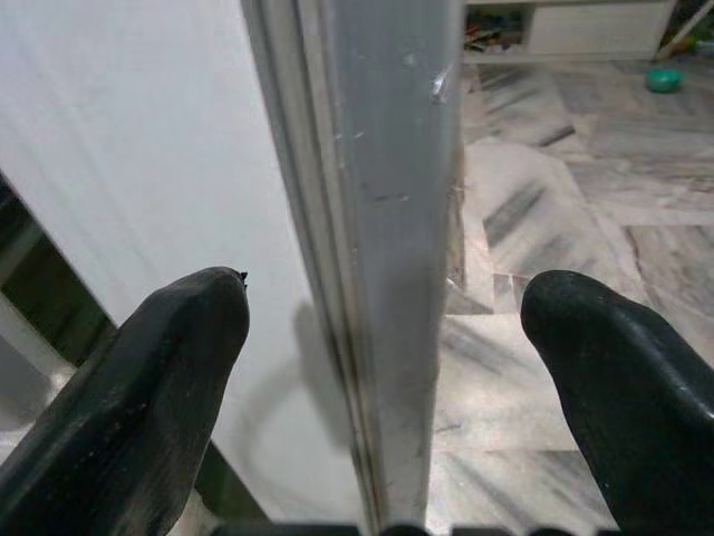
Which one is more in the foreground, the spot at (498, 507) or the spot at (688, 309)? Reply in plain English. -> Comparing how far the spot at (498, 507) and the spot at (688, 309) are from the camera, the nearer is the spot at (498, 507).
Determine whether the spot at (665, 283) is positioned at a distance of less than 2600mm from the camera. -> Yes.
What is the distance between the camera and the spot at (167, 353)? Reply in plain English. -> The z-distance from the camera to the spot at (167, 353) is 67mm.
